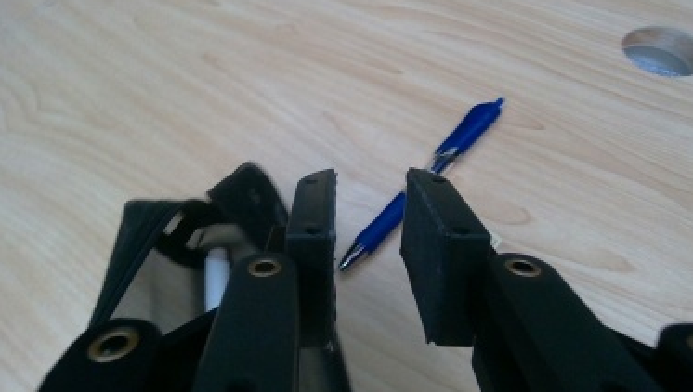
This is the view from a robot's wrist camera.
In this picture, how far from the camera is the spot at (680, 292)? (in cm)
19.7 centimetres
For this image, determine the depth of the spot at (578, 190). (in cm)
22.7 centimetres
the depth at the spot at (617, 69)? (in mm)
269 millimetres
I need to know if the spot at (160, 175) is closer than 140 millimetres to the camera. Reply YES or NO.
NO
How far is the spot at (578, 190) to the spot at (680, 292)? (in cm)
6.4 centimetres
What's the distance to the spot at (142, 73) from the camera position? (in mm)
302 millimetres
